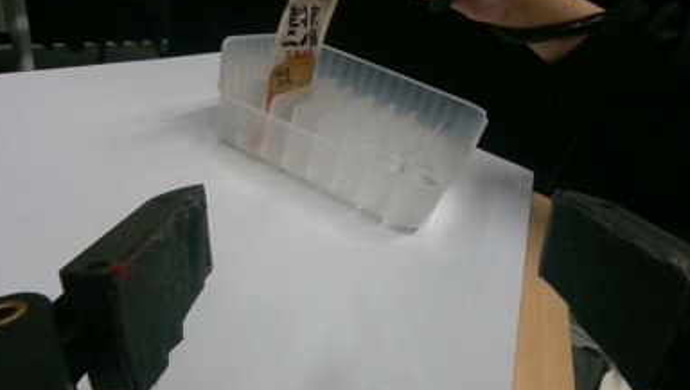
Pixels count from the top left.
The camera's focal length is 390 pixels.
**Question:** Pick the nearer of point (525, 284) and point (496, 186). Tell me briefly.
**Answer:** Looks like point (525, 284).

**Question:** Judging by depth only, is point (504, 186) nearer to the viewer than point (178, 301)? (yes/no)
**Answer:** No.

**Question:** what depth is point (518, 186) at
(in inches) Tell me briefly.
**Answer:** I'd say 19 inches.

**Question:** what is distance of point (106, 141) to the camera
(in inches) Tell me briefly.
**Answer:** I'd estimate 13 inches.

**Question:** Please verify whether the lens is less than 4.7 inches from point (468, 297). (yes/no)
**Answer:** No.

